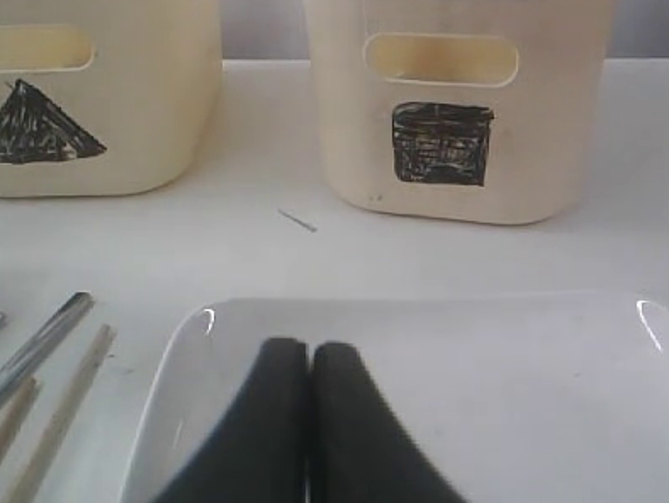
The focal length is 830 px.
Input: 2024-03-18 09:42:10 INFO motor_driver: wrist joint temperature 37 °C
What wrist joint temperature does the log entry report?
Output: 37 °C
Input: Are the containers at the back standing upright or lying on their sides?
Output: The containers at the back are standing upright.
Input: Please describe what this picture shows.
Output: A dark gripper is positioned over a shallow white dish on a pale surface, with thin sticks to the left and two cream containers bearing a black triangle and a black square behind it.
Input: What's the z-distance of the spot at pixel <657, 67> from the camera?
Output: Around 28.4in
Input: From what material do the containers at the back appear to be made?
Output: Plastic, it appears
